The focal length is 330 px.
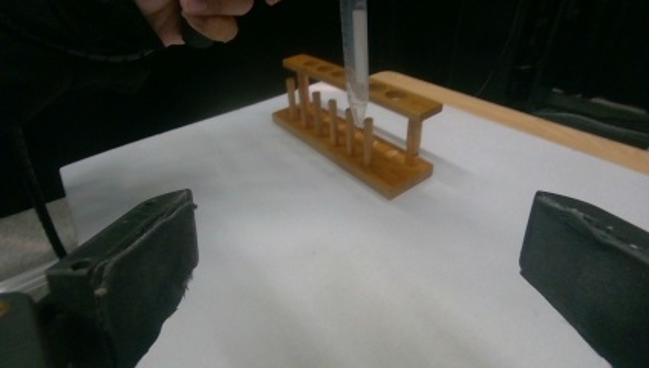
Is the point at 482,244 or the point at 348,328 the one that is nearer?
the point at 348,328

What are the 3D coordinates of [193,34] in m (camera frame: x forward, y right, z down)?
(0.250, -0.098, -0.112)

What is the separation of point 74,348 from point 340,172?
0.335m

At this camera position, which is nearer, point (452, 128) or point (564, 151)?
point (564, 151)

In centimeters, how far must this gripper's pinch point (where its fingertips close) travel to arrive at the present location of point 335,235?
19.8

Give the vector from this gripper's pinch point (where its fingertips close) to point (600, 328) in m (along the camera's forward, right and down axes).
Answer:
(-0.046, 0.047, 0.023)

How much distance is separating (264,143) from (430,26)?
1.255 m

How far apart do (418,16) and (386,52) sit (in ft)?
0.634

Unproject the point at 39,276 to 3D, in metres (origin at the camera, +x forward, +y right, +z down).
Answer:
(1.081, -0.932, 0.305)

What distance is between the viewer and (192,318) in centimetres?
24.7

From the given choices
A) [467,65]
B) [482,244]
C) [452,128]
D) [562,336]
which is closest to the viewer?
[562,336]

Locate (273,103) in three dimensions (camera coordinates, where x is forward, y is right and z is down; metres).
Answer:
(0.553, -0.084, -0.133)

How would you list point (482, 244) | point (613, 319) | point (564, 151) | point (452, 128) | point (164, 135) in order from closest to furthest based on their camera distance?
point (613, 319) < point (482, 244) < point (564, 151) < point (452, 128) < point (164, 135)

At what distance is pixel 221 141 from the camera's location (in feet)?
1.504

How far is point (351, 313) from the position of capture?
24.2 cm

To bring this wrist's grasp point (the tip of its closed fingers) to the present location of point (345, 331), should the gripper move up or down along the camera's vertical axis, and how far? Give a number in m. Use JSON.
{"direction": "down", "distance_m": 0.097}

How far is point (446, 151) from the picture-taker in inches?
16.06

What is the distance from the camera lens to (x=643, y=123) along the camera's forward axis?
63.65 inches

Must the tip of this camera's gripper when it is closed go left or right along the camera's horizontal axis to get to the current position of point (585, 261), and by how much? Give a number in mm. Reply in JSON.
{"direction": "right", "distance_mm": 45}

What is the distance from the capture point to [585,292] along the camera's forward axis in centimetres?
6.9

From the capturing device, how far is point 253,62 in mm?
1061

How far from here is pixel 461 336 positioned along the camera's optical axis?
0.733 ft

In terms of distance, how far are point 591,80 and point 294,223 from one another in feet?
7.054

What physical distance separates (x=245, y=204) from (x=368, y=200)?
127 mm

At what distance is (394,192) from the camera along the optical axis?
33.8cm

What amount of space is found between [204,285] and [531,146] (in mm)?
398

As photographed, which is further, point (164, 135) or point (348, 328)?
point (164, 135)
